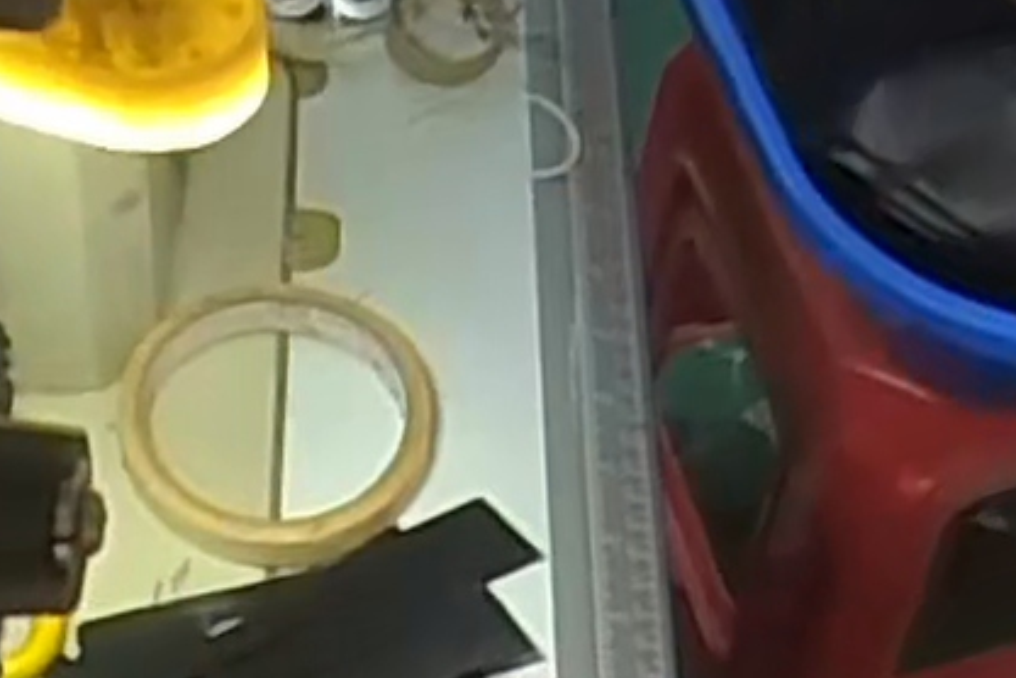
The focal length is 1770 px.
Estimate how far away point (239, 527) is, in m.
0.515
